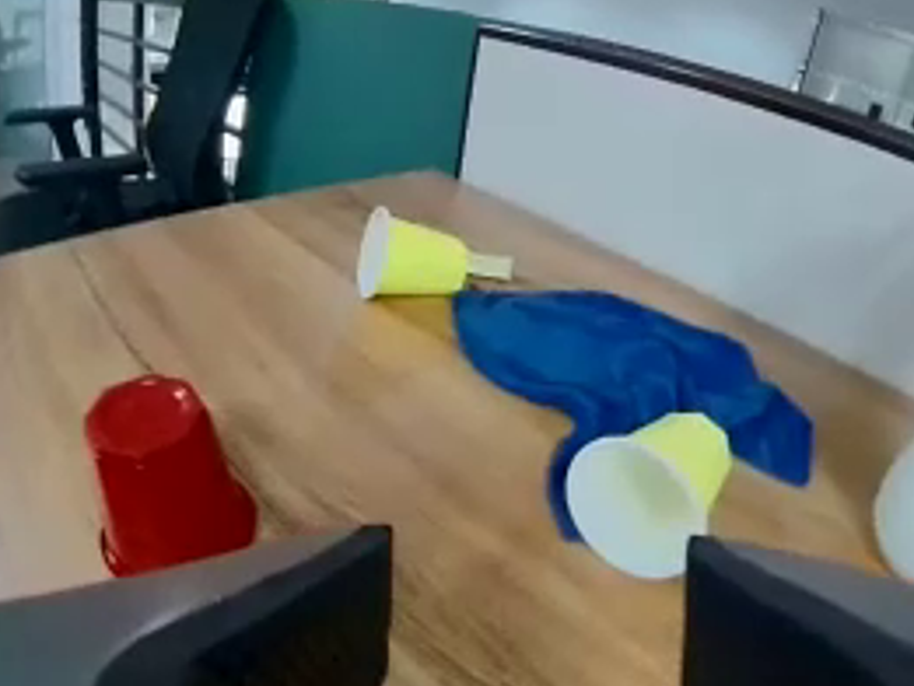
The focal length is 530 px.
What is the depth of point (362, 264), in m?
0.430
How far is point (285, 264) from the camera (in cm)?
43.8
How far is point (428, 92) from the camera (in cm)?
78.6
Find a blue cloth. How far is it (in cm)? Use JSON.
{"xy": [611, 362], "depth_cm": 37.4}
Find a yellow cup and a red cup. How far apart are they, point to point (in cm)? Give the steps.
Yellow cup: at (642, 495), depth ≈ 23.7 cm
Red cup: at (173, 505), depth ≈ 17.0 cm
Offset in the image plane ≈ 18.8 cm
Depth offset = 23.7 - 17.0 = 6.7 cm
Distance = √(offset in the image plane² + depth offset²) = √(18.8² + 6.7²) = 20.0 cm
